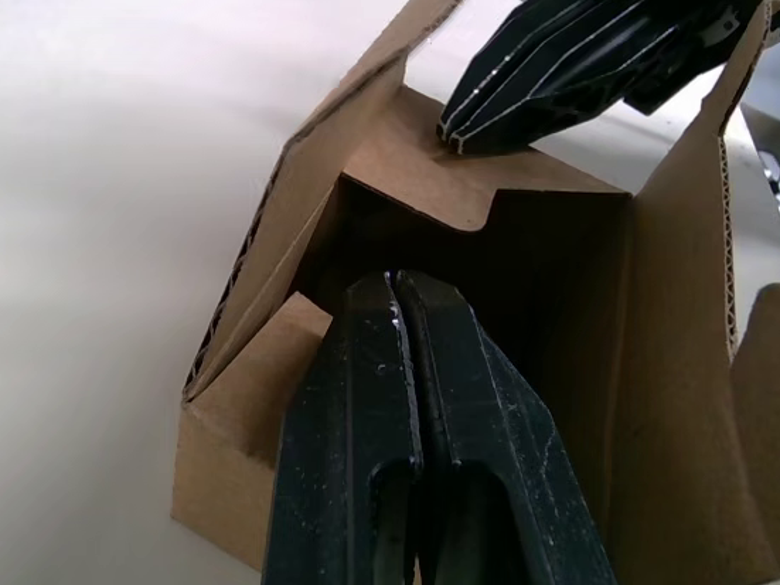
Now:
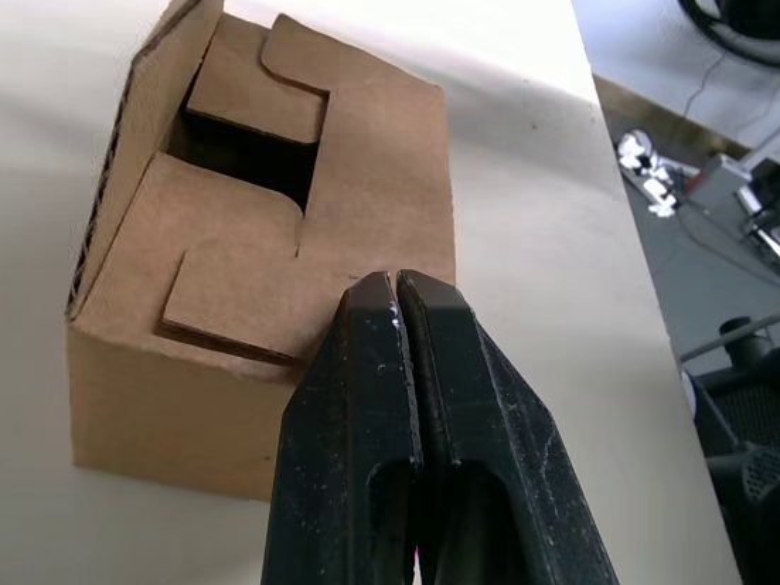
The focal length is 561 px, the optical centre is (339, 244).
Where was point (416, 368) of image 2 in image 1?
on the gripper
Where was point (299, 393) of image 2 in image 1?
on the gripper
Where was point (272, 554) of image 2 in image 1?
on the gripper
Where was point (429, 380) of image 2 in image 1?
on the gripper
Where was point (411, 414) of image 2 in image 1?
on the gripper
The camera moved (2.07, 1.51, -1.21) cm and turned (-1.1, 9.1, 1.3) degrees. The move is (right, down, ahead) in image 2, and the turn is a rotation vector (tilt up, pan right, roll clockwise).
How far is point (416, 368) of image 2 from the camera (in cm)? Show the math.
Match in image 1: it moves with the camera, so can't triangulate
Depth ≈ 6.9 cm
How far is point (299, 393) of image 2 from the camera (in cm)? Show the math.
Match in image 1: it moves with the camera, so can't triangulate
Depth ≈ 6.9 cm
